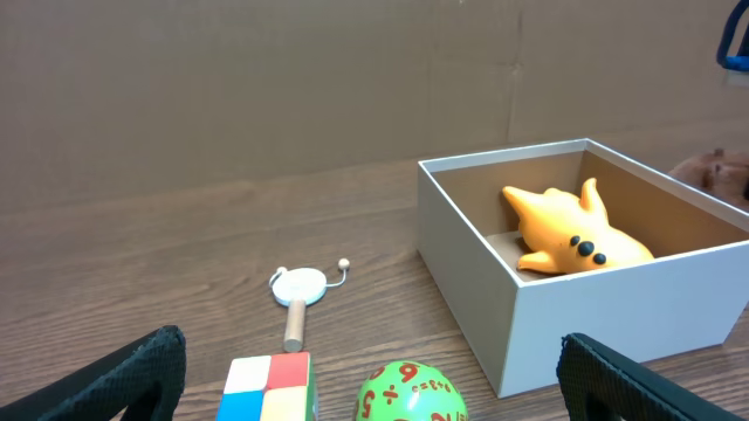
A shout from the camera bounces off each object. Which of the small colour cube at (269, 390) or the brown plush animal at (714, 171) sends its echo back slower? The brown plush animal
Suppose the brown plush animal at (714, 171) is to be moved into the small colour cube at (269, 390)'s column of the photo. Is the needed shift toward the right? No
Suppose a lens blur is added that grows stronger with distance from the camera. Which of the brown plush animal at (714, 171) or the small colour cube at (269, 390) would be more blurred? The brown plush animal
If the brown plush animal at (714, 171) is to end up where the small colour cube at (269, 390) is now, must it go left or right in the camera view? Left
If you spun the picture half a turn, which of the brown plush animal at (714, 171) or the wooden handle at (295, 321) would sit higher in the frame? The wooden handle
